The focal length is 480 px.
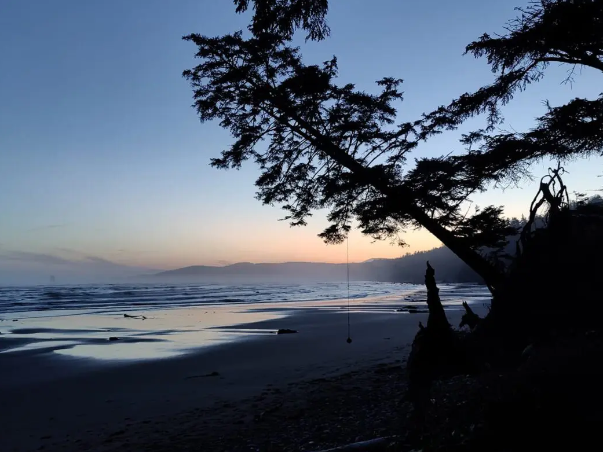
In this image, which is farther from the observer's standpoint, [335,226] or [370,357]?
[370,357]

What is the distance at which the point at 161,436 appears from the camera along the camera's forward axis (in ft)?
22.6

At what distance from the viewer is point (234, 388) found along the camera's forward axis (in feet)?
32.6

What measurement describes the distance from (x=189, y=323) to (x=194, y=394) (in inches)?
579

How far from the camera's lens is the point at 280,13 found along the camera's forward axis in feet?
15.1

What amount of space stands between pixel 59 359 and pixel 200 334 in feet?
20.7

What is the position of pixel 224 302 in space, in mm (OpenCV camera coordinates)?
(-6915, 6840, 42124)

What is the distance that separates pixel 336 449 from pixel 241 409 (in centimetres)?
354

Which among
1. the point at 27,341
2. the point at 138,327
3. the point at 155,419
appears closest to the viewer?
the point at 155,419

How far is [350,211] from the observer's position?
1073 cm

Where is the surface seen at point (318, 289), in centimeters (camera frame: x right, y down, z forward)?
(273, 1033, 7749)

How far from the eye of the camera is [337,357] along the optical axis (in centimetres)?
1342

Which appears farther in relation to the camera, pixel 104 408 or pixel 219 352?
pixel 219 352

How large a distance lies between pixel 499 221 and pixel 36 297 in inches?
1965

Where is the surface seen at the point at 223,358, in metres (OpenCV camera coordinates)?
(-2.25, 3.83, 13.59)

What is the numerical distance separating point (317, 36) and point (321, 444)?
4.66m

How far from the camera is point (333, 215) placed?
35.1 feet

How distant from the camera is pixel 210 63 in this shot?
33.8 feet

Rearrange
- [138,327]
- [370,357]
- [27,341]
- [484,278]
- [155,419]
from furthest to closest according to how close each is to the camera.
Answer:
[138,327]
[27,341]
[370,357]
[484,278]
[155,419]

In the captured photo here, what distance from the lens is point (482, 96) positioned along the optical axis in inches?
343

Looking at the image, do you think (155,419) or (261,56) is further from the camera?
(261,56)

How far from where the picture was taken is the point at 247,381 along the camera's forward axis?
10569mm

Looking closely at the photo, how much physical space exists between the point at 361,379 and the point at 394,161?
4.52 meters
